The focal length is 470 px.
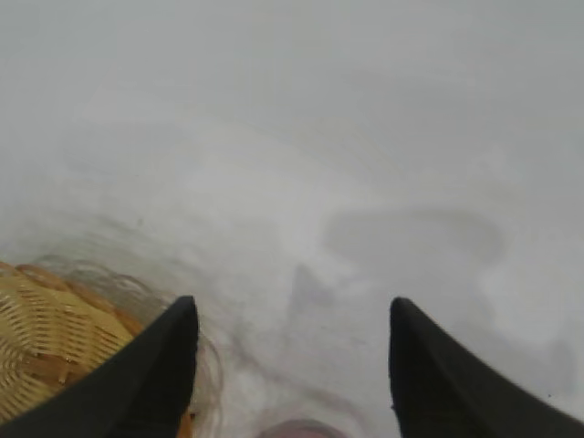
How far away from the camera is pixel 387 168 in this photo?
0.782ft

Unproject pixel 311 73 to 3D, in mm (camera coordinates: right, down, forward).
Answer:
(9, -75, 259)

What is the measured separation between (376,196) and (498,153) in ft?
0.200

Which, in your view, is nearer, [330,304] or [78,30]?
[330,304]

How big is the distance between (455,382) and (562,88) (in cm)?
19.6

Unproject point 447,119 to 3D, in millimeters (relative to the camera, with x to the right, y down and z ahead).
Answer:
(77, -45, 236)

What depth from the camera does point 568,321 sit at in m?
0.206

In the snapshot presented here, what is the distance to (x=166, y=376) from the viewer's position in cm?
9.5

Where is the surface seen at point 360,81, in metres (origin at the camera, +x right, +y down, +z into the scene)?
(0.035, -0.068, 0.251)

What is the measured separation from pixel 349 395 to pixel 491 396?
15.6 cm

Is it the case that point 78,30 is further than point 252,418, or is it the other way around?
point 78,30

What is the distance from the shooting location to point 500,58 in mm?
235

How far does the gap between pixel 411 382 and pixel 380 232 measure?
133mm

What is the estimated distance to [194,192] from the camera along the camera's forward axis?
0.262m

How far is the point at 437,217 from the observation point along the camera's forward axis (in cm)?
22.8

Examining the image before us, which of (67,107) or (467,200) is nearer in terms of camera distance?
(467,200)

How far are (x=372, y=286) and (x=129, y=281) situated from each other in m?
0.134

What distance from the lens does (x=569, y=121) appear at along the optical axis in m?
0.222

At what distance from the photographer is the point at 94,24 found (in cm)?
30.3

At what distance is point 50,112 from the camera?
29.8cm

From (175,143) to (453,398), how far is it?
225 millimetres
